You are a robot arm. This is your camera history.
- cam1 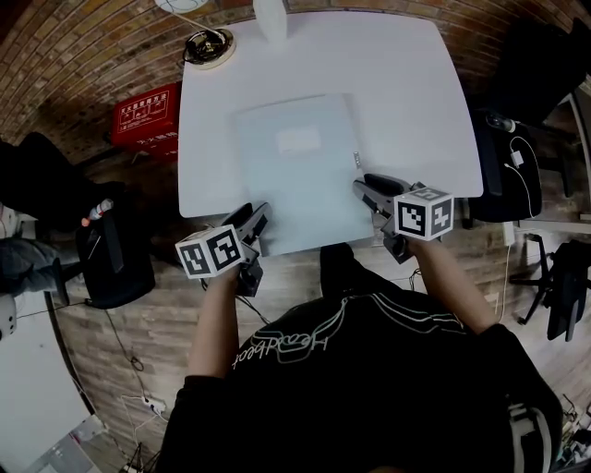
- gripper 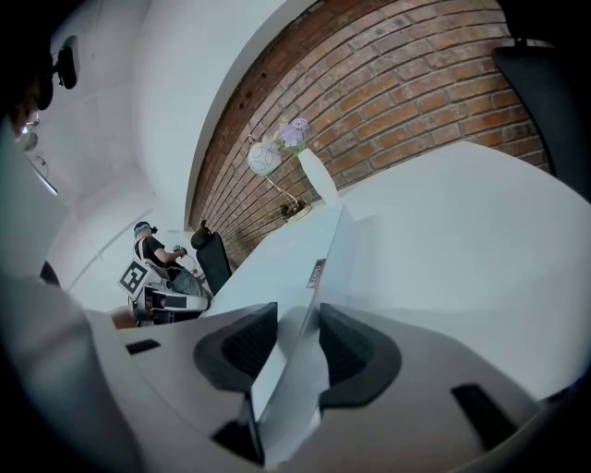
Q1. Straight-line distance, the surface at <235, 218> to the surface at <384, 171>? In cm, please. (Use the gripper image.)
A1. 119.2 centimetres

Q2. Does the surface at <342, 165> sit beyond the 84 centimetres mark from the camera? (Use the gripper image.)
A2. No

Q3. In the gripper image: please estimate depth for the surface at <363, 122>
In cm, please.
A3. 38.9 centimetres

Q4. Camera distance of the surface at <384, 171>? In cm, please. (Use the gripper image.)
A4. 44.6 centimetres

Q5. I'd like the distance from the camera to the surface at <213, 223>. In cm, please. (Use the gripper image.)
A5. 157.0 centimetres

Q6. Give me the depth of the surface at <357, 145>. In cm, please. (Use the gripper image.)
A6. 45.0 centimetres

